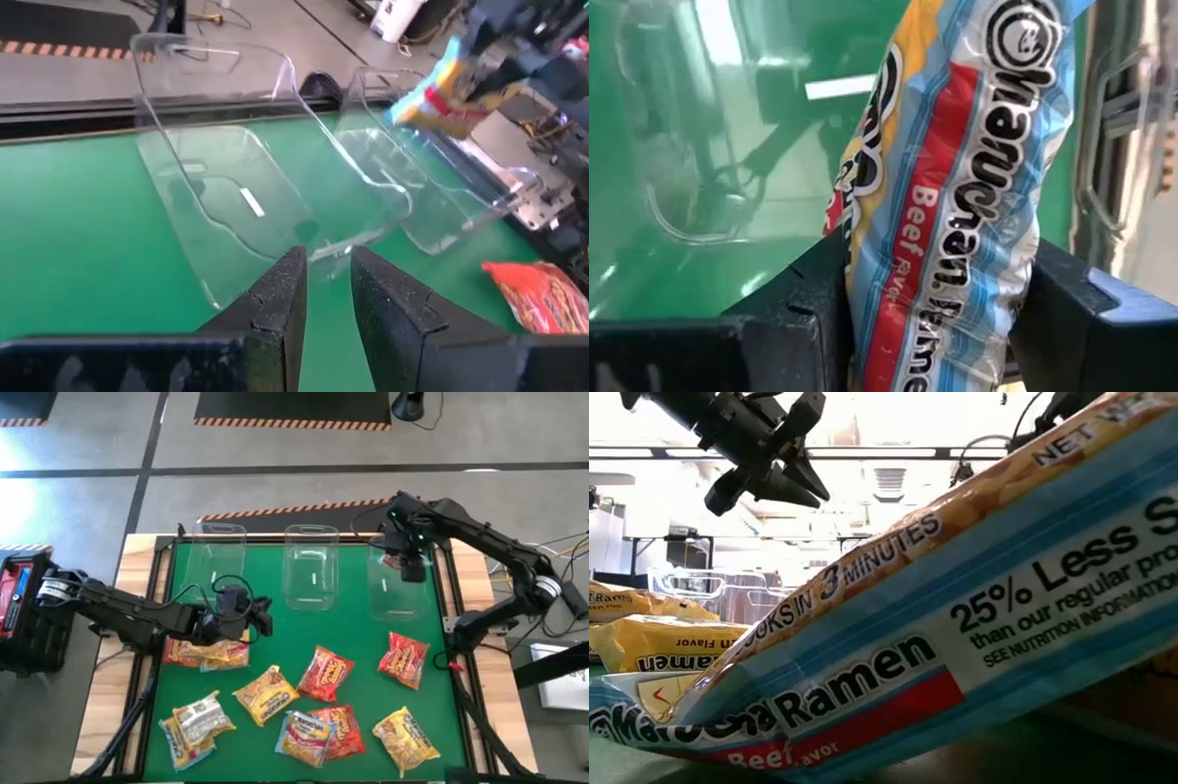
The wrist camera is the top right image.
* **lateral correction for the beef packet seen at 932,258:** left by 0.5 cm
